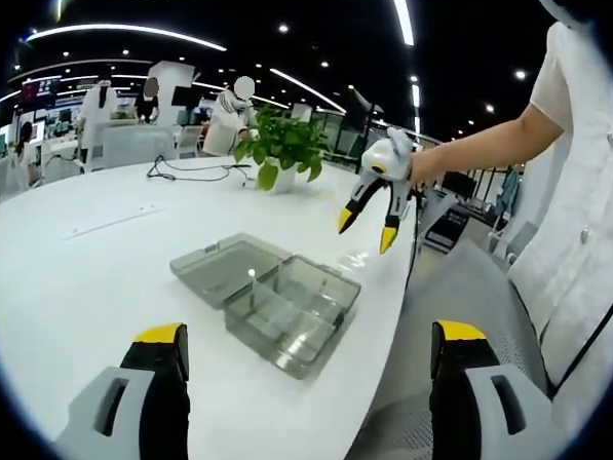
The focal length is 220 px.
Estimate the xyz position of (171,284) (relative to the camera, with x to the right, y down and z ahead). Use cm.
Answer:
(-19.7, 8.0, 26.6)

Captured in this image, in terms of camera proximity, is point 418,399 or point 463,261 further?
point 463,261

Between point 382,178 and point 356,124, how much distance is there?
1971 mm

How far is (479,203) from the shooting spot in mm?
2764

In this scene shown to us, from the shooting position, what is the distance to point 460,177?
274.0 centimetres

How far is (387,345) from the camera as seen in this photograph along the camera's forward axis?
25.7cm

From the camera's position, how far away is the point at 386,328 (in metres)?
0.290

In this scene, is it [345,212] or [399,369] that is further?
[345,212]

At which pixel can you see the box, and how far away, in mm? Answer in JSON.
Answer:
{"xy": [294, 309], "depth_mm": 232}

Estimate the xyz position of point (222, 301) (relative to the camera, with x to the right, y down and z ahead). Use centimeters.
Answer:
(-9.8, 8.3, 23.0)

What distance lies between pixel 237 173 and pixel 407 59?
3.776 m

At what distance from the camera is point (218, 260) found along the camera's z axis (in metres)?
0.310

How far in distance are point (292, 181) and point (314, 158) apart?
0.445 feet

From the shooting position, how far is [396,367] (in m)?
0.234

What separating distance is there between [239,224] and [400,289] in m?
0.381

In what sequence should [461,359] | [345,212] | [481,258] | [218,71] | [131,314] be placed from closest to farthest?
[461,359] → [131,314] → [481,258] → [345,212] → [218,71]

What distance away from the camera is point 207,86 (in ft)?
14.396

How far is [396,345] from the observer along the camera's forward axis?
0.273 meters
